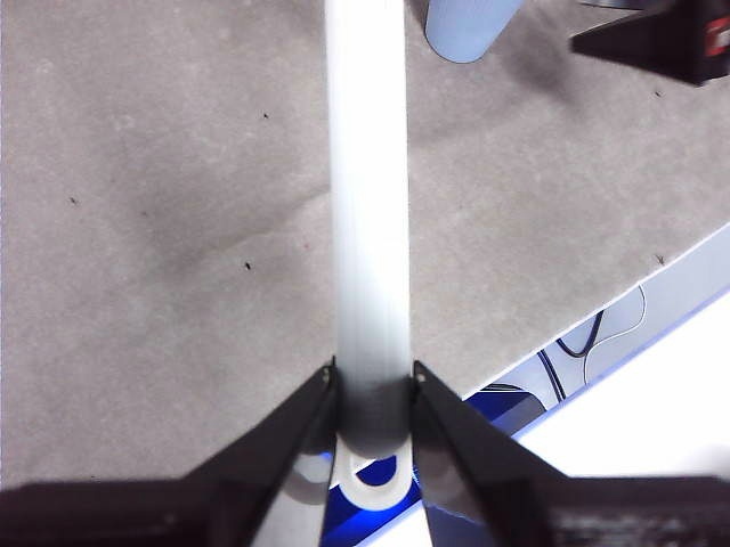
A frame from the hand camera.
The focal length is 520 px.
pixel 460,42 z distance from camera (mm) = 412
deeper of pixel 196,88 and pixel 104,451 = pixel 196,88
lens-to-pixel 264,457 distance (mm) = 84
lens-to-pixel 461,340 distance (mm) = 364
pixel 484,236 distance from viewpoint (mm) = 391
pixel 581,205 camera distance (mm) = 414
